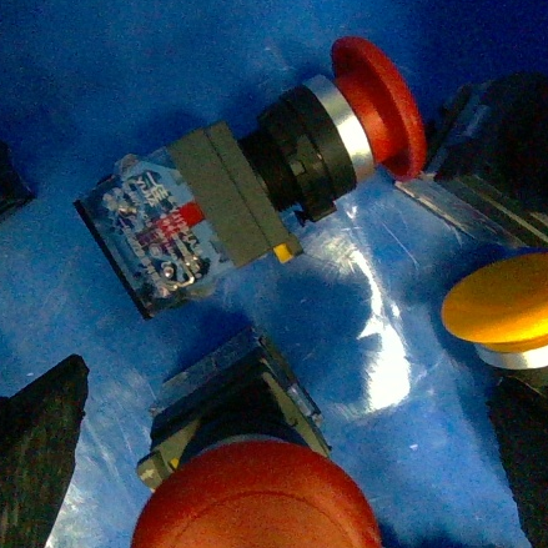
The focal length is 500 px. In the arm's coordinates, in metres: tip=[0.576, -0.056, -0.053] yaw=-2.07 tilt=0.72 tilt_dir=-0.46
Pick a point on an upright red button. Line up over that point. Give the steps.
Upright red button: at (261, 514)
Where the gripper would land: (282, 375)
Gap right in the image ≈ -0.005 m
Gap up in the image ≈ -0.018 m
Image right, in the arm's axes = (cos(yaw), sin(yaw)) = (cos(-2.07), sin(-2.07)) = (-0.479, -0.878)
Image up, in the arm's axes = (-sin(yaw), cos(yaw)) = (0.878, -0.479)
Move = gap right * image right + gap up * image up = -0.005 * (-0.479, -0.878) + (-0.018) * (0.878, -0.479) = (-0.013, 0.013) m
Goal = tip + move = (0.576, -0.056) + (-0.013, 0.013) = (0.563, -0.043) m
Distance to move = sqrt((-0.013)^2 + 0.013^2) = 0.018 m
Already lined up (within 0.02 m)? 0.018 < 0.02, so yes
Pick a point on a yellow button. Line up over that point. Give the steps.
Yellow button: at (524, 298)
Where the gripper would land: (282, 375)
Gap right in the image ≈ 0.060 m
Gap up in the image ≈ 0.020 m
Image right, in the arm's axes = (cos(yaw), sin(yaw)) = (cos(-2.07), sin(-2.07)) = (-0.479, -0.878)
Image up, in the arm's axes = (-sin(yaw), cos(yaw)) = (0.878, -0.479)
Move = gap right * image right + gap up * image up = 0.060 * (-0.479, -0.878) + 0.020 * (0.878, -0.479) = (-0.011, -0.062) m
Goal = tip + move = (0.576, -0.056) + (-0.011, -0.062) = (0.565, -0.118) m
Distance to move = sqrt((-0.011)^2 + (-0.062)^2) = 0.063 m
Already lined up (within 0.02 m)? 0.063 >= 0.02, so no
